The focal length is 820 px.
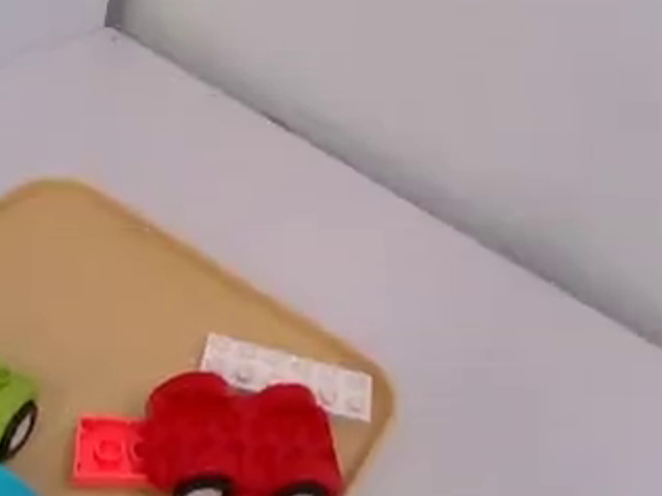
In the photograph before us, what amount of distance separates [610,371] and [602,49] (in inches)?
8.52

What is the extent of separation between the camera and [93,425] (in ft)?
1.31

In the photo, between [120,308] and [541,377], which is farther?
[541,377]

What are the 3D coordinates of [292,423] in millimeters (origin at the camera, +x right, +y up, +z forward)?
(-19, -86, 414)

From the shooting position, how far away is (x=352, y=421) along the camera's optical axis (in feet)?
1.50

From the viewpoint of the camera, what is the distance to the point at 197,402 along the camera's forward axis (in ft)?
1.31

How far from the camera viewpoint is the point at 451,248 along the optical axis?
0.61m

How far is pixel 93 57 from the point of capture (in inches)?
25.83

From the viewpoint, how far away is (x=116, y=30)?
28.53 inches

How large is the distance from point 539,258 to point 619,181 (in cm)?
9.1

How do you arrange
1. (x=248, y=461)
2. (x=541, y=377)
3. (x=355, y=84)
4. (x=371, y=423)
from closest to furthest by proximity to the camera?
(x=248, y=461) → (x=371, y=423) → (x=541, y=377) → (x=355, y=84)

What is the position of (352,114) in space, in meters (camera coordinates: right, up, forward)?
(0.017, 0.108, 0.653)

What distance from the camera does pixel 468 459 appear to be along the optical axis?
0.47 meters

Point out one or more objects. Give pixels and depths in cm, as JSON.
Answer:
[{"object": "white brick", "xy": [288, 371], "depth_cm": 46.1}]

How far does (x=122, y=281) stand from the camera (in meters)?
0.48

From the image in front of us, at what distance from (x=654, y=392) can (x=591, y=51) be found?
0.23 meters

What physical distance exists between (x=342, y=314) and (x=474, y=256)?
0.13 meters

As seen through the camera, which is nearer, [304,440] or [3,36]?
[304,440]
